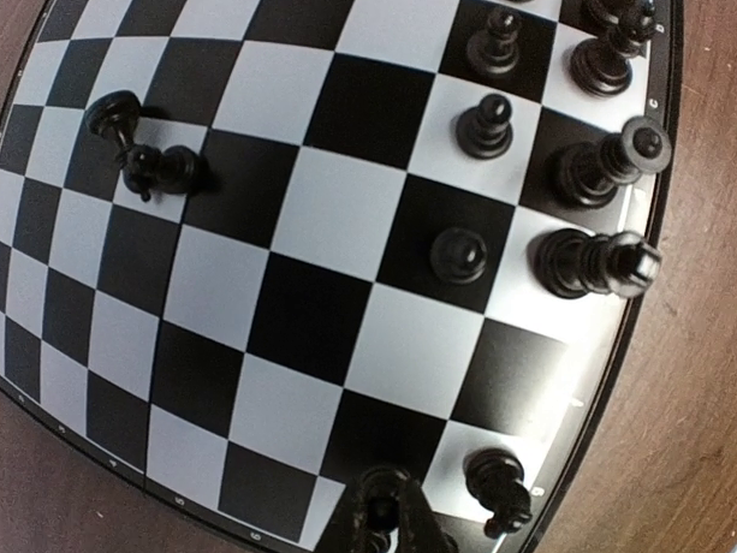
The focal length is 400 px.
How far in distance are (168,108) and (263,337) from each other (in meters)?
0.083

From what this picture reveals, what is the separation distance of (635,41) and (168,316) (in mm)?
155

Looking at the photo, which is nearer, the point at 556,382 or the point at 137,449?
the point at 556,382

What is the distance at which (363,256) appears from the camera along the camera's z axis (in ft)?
0.363

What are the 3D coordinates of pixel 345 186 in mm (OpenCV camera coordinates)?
(-6, -25, 111)

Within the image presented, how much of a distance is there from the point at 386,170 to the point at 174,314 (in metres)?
0.079

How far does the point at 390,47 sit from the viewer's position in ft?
0.353

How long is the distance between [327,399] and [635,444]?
0.366 feet

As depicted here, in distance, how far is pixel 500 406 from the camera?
4.21 inches

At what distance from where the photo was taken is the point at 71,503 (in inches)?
6.07

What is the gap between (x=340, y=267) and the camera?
11.2cm

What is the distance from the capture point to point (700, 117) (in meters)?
0.108

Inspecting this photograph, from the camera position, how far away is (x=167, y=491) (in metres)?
0.125

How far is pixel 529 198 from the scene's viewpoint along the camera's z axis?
0.104m

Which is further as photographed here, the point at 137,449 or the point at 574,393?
the point at 137,449

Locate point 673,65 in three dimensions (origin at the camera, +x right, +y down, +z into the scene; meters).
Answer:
(0.100, -0.071, 0.095)

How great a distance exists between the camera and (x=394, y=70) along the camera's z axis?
108mm

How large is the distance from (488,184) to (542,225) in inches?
0.74

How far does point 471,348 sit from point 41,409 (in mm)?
181

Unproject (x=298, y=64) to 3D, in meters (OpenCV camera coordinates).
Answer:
(-0.022, -0.065, 0.112)
